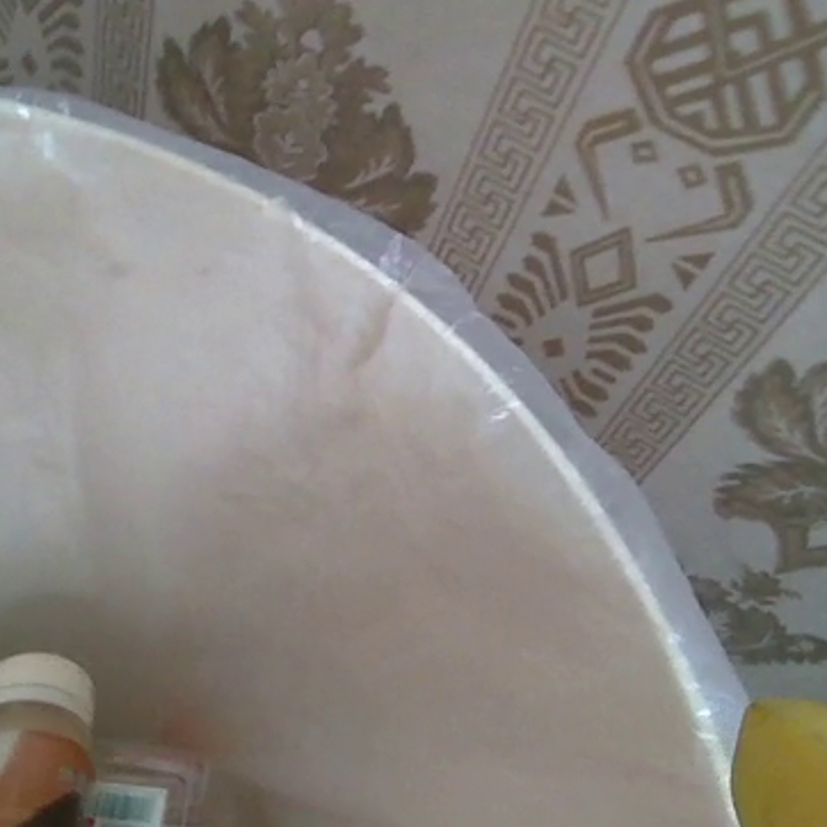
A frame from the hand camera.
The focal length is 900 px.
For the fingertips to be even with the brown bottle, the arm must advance 11.7 cm.
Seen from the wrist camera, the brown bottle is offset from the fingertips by 8.0 cm left.
